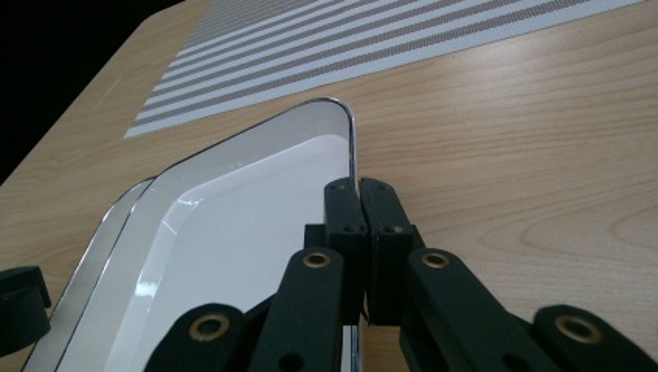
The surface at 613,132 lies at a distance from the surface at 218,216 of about 20.1 cm.
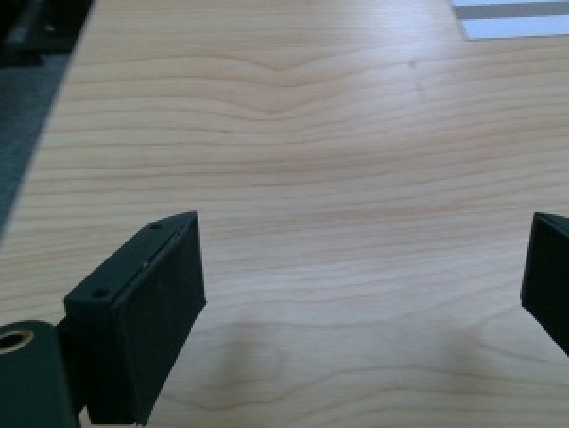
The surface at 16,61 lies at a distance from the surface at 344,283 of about 142.5 cm.
